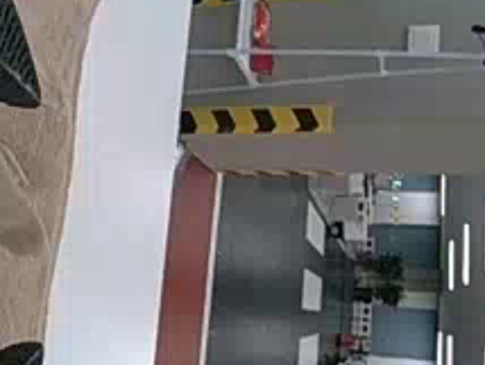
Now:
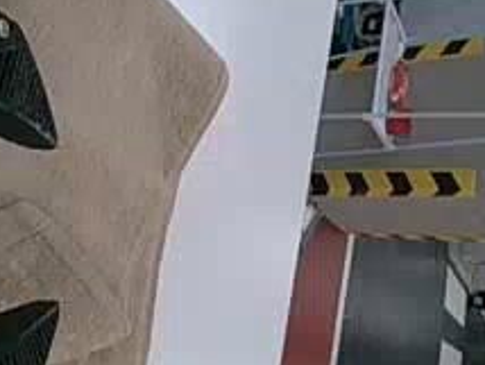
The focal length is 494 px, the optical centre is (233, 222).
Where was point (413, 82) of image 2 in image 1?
[274, 19]
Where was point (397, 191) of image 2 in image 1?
[262, 128]
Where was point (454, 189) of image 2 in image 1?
[313, 125]
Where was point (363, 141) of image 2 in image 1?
[228, 78]
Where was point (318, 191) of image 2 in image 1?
[186, 129]
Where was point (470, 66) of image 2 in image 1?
[324, 6]
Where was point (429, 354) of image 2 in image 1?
[294, 282]
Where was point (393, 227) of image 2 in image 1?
[258, 164]
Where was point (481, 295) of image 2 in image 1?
[337, 225]
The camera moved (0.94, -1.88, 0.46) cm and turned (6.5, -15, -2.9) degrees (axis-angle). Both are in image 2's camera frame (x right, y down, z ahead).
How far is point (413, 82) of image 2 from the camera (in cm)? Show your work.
Match in image 1: (274, 19)
Lens distortion: small
Corrected for the turn = (274, 19) rotated by (-6.5, 15, 2.9) degrees = (415, 78)
Disparity in y = 78 - 82 = -4 px, too small to triangulate
Depth ~ 221.4 cm
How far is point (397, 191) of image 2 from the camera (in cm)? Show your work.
Match in image 1: (262, 128)
Lens distortion: small
Corrected for the turn = (262, 128) rotated by (-6.5, 15, 2.9) degrees = (399, 187)
Disparity in y = 187 - 191 = -4 px, too small to triangulate
Depth ~ 214.7 cm
